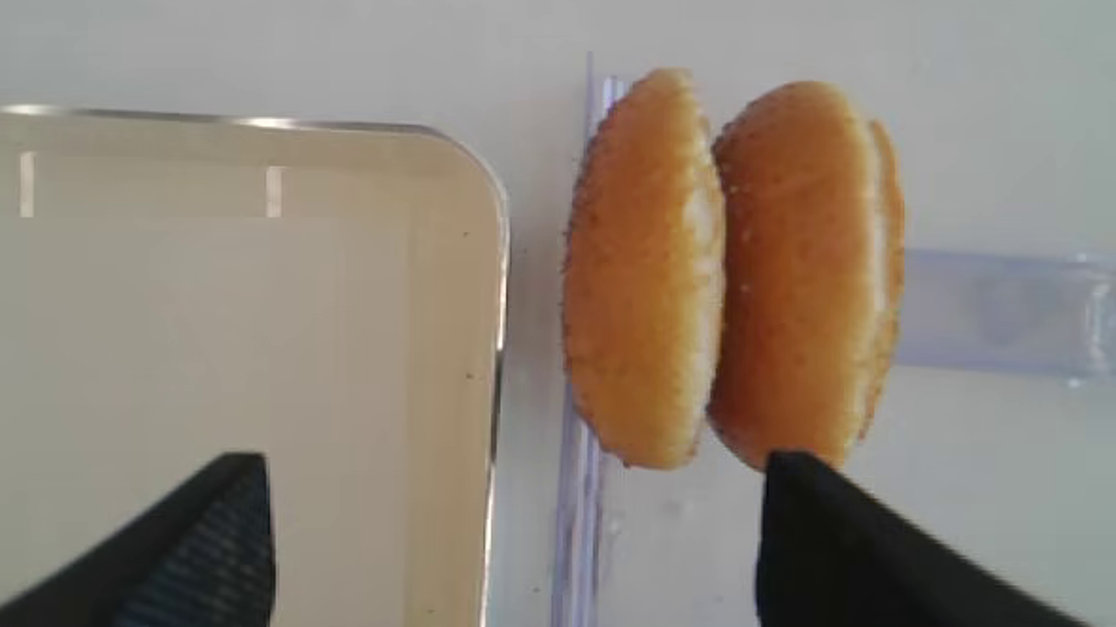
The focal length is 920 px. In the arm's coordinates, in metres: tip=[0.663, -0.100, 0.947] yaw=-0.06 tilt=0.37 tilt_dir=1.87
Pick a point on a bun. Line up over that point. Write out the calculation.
Bun: pixel (644, 286)
Spot straight below the gripper: (581, 392)
Gap right in the image ≈ 0.017 m
Gap up in the image ≈ 0.031 m
Image right, in the arm's axes = (cos(yaw), sin(yaw)) = (cos(-0.06), sin(-0.06)) = (0.998, -0.060)
Image up, in the arm's axes = (-sin(yaw), cos(yaw)) = (0.060, 0.998)
Move = gap right × image right + gap up × image up = 0.017 × (0.998, -0.060) + 0.031 × (0.060, 0.998) = (0.019, 0.030) m
New position = tip + move = (0.663, -0.100) + (0.019, 0.030) = (0.682, -0.070) m
Length of the move = √(0.019² + 0.030²) = 0.036 m
Already lined up (within 0.02 m)? 0.036 ≥ 0.02, so no
